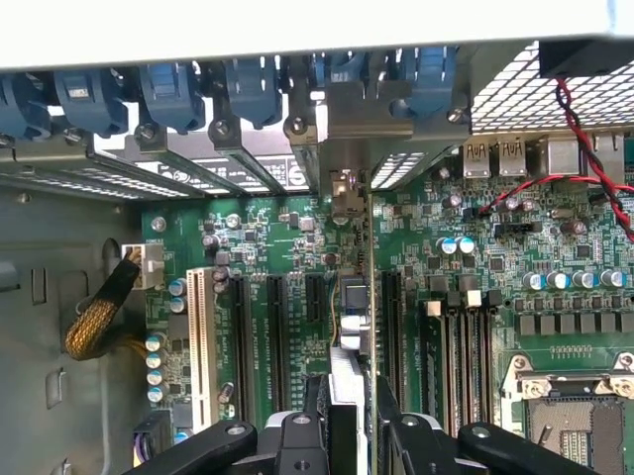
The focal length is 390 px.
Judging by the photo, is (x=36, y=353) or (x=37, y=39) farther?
(x=36, y=353)

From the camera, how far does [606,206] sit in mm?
207

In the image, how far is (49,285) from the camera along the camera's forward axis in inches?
6.15

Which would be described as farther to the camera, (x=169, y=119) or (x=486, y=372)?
(x=486, y=372)

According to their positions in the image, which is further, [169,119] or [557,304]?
[557,304]

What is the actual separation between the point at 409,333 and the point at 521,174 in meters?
0.10

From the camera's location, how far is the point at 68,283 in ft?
0.55

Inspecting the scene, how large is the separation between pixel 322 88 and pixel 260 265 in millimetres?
130

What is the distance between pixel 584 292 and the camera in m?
0.21

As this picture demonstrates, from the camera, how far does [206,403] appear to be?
0.665 feet

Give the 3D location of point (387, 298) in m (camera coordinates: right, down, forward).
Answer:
(0.038, 0.030, 0.205)

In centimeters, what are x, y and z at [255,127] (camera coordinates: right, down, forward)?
(-1.5, -2.9, 9.7)

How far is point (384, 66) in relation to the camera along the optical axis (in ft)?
0.32

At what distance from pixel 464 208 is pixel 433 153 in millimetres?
102

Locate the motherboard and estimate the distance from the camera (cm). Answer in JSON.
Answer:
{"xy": [436, 256], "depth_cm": 21.1}

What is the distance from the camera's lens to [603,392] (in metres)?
0.21

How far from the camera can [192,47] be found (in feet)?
0.20
